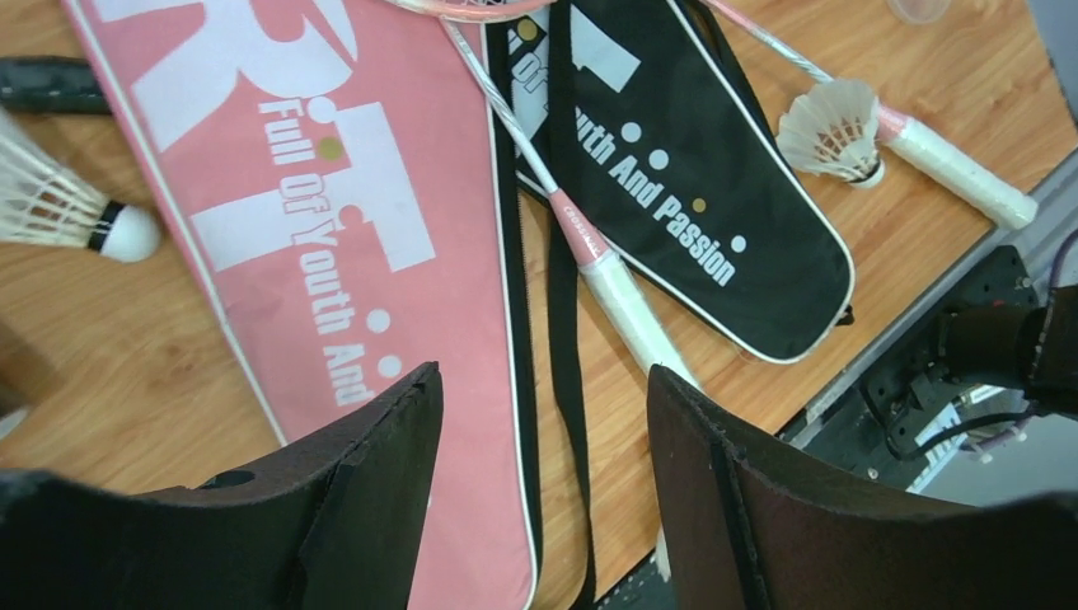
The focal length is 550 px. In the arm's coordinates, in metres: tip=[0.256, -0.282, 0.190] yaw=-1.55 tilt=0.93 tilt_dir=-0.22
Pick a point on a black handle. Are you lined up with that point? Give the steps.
Black handle: pixel (50, 85)
Going straight down, the gripper lands at: (458, 342)
Offset right in the picture ~ -0.183 m
Offset up in the picture ~ 0.116 m
Picture right, in the arm's axes = (cos(yaw), sin(yaw)) = (cos(-1.55), sin(-1.55)) = (0.021, -1.000)
Picture up, in the arm's axes = (-sin(yaw), cos(yaw)) = (1.000, 0.021)
Move = offset right * picture right + offset up * picture up = -0.183 * (0.021, -1.000) + 0.116 * (1.000, 0.021) = (0.112, 0.185) m
Target = tip + move = (0.256, -0.282) + (0.112, 0.185) = (0.368, -0.097) m
Distance to move = sqrt(0.112**2 + 0.185**2) = 0.216 m
Lined up (within 0.02 m)? 0.216 >= 0.02, so no
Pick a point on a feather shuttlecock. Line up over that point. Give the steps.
Feather shuttlecock: pixel (829, 126)
Going straight down, the gripper lands at: (458, 342)
Offset right in the picture ~ 0.246 m
Offset up in the picture ~ 0.144 m
Picture right, in the arm's axes = (cos(yaw), sin(yaw)) = (cos(-1.55), sin(-1.55)) = (0.021, -1.000)
Picture up, in the arm's axes = (-sin(yaw), cos(yaw)) = (1.000, 0.021)
Move = offset right * picture right + offset up * picture up = 0.246 * (0.021, -1.000) + 0.144 * (1.000, 0.021) = (0.149, -0.243) m
Target = tip + move = (0.256, -0.282) + (0.149, -0.243) = (0.405, -0.525) m
Distance to move = sqrt(0.149**2 + (-0.243)**2) = 0.285 m
Lined up already (within 0.02 m)? 0.285 >= 0.02, so no
